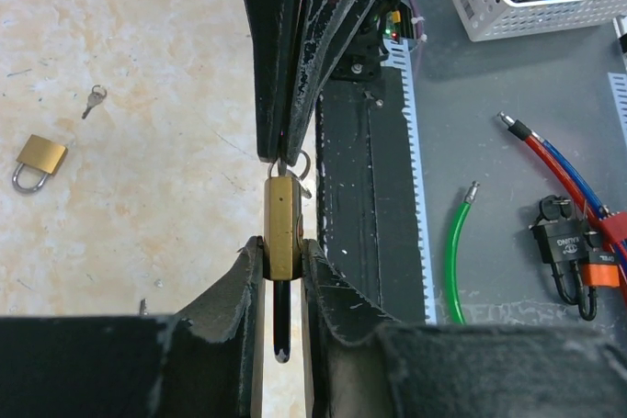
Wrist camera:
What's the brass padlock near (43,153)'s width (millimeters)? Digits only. 38
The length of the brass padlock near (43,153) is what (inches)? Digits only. 2.3
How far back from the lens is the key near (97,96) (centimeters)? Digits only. 43.4
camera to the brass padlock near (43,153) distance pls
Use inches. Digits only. 15.5
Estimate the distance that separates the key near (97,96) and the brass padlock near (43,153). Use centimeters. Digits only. 8.7
